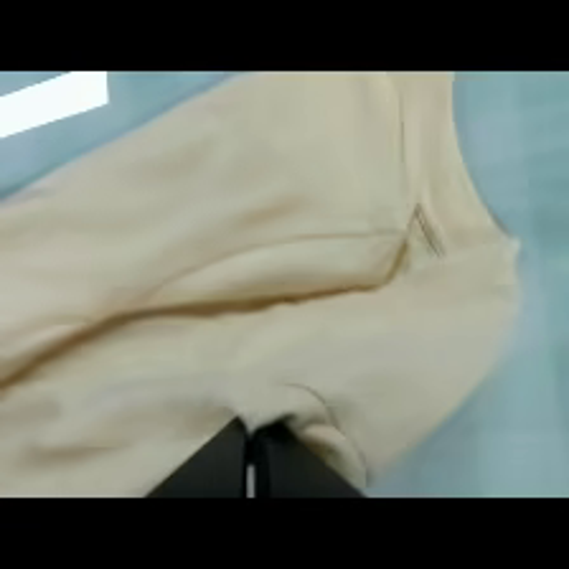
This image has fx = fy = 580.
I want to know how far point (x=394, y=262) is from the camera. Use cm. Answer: 31.5 cm
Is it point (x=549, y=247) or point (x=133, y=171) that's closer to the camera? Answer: Point (x=549, y=247)
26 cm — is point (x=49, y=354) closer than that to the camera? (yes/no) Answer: No
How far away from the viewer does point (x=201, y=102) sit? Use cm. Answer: 35.3 cm
